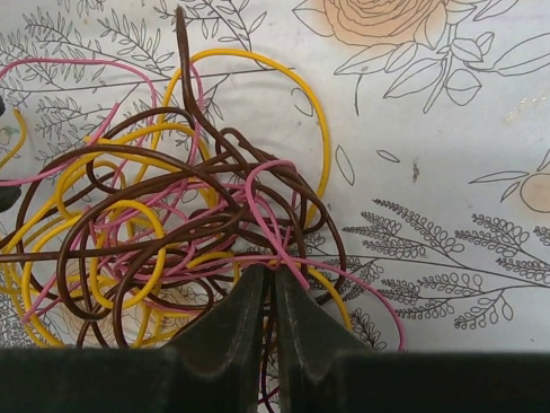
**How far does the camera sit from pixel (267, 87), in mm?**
148

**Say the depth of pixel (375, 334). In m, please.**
0.141

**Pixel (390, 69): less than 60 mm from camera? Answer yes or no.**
no

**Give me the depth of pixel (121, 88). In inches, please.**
6.9

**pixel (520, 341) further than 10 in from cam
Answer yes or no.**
no

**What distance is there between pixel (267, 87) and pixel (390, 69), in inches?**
1.6

